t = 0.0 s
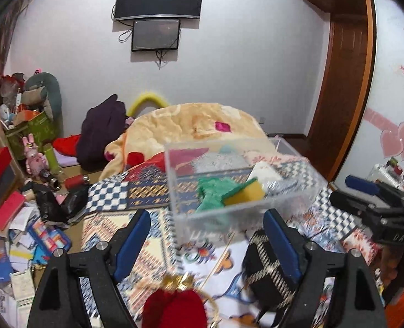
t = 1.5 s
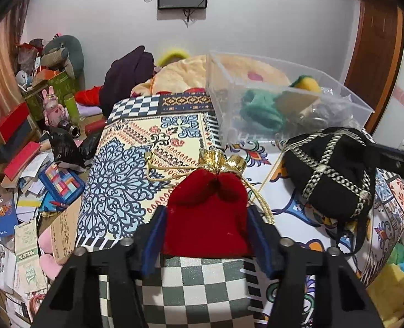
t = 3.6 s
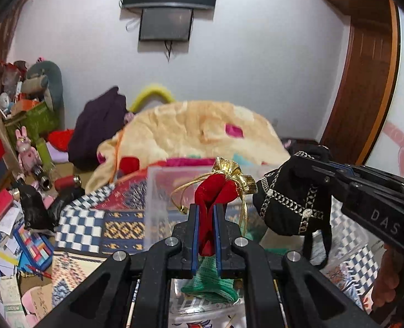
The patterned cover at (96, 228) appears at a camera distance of 19.7 centimetres.
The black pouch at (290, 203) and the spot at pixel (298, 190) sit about 1.3 centimetres from each other.
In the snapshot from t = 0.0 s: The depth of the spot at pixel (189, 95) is 153.8 centimetres.
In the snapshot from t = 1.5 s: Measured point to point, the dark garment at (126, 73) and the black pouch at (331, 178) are 84.8 centimetres apart.
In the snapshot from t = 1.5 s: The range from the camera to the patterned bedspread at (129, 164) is 17.1 centimetres.
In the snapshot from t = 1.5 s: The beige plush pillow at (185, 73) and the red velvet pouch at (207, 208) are 73.8 centimetres apart.
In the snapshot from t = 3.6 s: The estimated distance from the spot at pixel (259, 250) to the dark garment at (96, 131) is 73.5 centimetres.
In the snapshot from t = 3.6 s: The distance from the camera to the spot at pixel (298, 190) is 12.6 centimetres.
